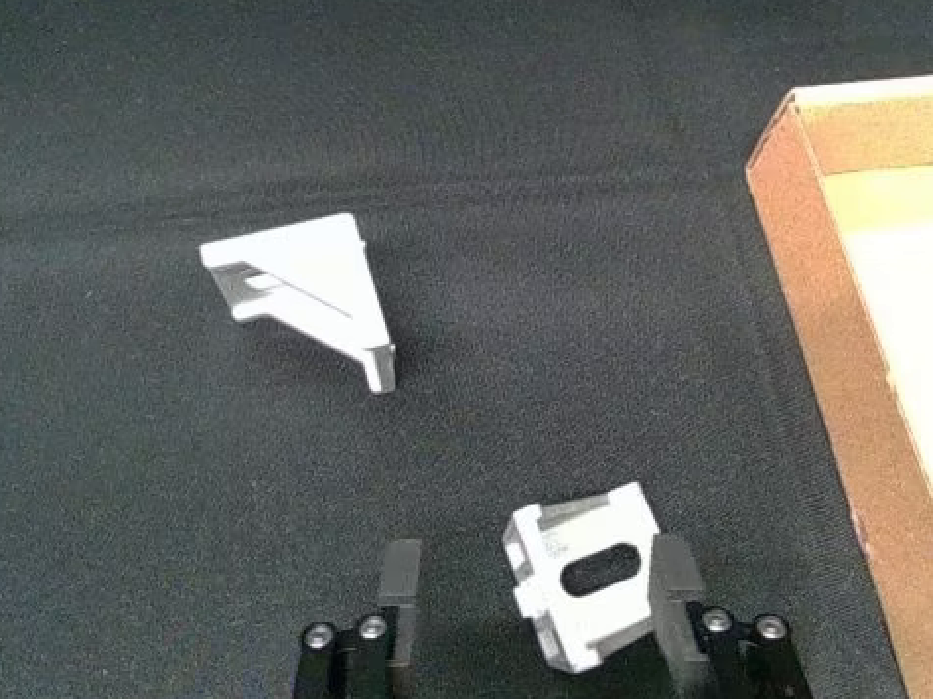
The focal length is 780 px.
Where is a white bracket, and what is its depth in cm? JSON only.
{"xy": [533, 543], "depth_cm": 16.6}
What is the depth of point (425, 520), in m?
0.206
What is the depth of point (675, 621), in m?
0.140
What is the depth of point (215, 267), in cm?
19.8
